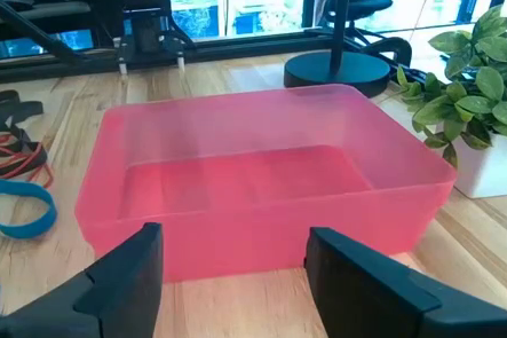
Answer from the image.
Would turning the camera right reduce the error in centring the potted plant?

Yes

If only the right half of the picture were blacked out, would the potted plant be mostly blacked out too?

Yes

